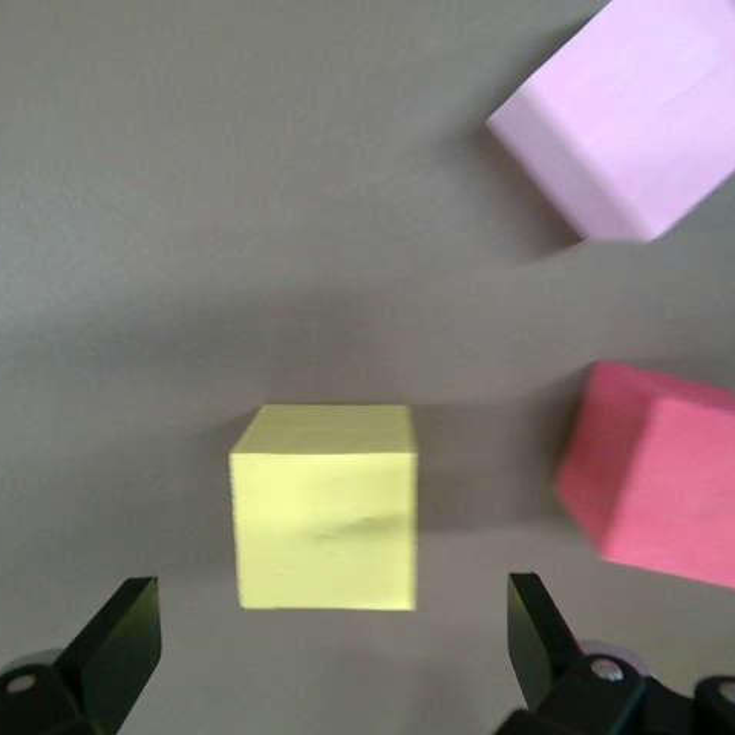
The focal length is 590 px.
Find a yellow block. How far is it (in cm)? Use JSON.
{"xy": [323, 473], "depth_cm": 20.1}
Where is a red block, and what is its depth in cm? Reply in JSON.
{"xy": [686, 481], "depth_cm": 20.2}
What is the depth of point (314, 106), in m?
0.231
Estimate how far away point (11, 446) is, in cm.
26.1
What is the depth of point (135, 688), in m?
0.133
